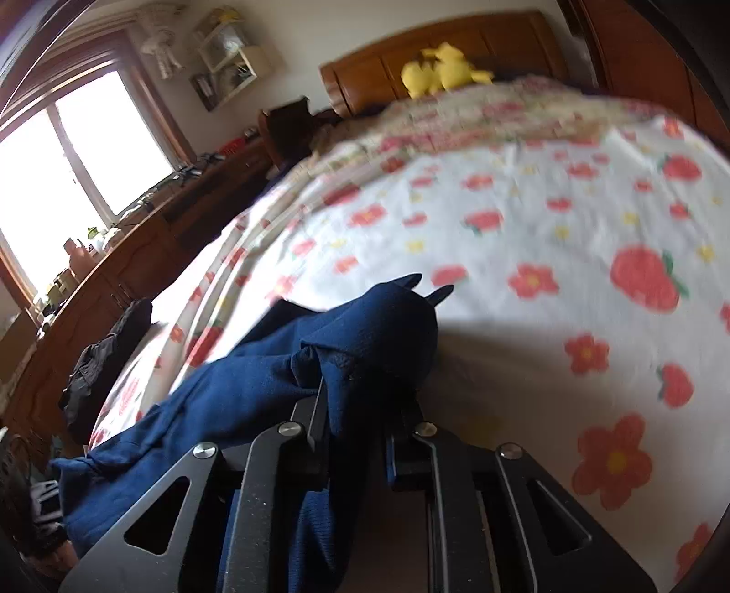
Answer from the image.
the point at 415,177 distance from viewpoint: 46.9 cm
farther target (the point at 342,532, the point at 156,232): the point at 156,232
camera range to the point at 411,269: 28.4 cm
Distance (the point at 189,110, the point at 156,232): 119.1 cm
camera depth of the point at 189,110: 137.4 cm
